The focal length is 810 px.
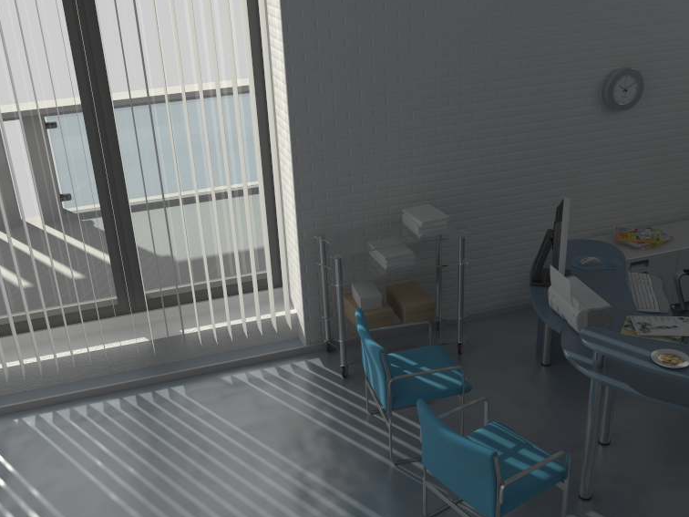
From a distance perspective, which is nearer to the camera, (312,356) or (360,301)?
(360,301)

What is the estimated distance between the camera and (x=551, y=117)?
5366 millimetres

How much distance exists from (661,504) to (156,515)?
2.48 metres

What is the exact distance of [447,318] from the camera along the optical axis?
16.9 feet

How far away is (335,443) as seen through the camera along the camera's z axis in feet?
14.7

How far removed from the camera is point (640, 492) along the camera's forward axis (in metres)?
3.99

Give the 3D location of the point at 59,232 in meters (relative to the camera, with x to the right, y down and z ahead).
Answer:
(-1.84, -0.16, 5.21)

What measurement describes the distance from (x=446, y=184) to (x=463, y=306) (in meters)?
0.81

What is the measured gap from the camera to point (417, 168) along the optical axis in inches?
205

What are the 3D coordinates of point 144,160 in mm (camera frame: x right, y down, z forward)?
(-1290, -628, 5216)

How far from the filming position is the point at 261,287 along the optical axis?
18.8 ft

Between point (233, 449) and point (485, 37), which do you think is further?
point (485, 37)

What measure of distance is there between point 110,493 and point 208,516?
576 mm

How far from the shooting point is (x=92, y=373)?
5.22 meters

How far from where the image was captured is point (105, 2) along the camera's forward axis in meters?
4.81

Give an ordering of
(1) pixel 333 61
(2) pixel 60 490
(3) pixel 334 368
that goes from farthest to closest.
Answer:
(3) pixel 334 368 → (1) pixel 333 61 → (2) pixel 60 490

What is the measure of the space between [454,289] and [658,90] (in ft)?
6.30

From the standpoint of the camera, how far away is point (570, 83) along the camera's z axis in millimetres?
5322

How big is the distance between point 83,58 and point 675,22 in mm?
3787

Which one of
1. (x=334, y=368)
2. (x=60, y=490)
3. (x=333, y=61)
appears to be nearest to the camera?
(x=60, y=490)

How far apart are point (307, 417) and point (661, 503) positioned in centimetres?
195

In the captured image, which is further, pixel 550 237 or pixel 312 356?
pixel 312 356

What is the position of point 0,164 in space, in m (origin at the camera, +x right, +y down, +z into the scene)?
(-2.11, -0.57, 4.95)
